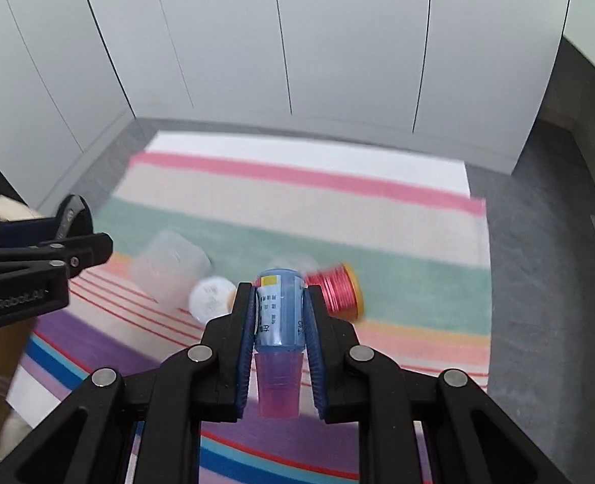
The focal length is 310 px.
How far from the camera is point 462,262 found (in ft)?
1.11

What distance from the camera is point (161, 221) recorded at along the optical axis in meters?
0.41

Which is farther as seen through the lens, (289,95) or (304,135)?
(304,135)

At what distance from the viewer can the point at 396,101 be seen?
3.121 ft

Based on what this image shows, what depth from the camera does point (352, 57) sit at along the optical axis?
2.848 feet

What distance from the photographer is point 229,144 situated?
0.49 metres

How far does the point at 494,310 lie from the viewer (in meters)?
0.74

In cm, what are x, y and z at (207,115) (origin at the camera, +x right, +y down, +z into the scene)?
(-39.8, -56.1, 127.4)

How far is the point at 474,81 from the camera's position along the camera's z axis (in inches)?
30.77

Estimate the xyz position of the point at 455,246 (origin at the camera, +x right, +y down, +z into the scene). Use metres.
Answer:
(0.195, 0.008, 0.351)

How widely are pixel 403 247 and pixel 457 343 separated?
0.428ft

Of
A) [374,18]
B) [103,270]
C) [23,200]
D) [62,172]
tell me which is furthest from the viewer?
[62,172]

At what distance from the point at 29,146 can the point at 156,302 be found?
114.1 cm

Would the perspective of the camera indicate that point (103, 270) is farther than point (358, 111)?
No

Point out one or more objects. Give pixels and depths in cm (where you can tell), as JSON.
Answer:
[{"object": "clear plastic container", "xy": [170, 269]}, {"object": "blue bottle", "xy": [280, 310], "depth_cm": 10.8}, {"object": "pink translucent cap", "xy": [280, 384], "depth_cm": 10.5}, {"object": "red spool", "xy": [337, 290], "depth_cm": 27.8}, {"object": "white round lid", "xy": [213, 297], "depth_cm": 32.0}]

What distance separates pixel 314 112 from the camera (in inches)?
43.47

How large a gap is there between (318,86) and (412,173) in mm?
739

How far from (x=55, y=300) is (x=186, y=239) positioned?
0.26 m
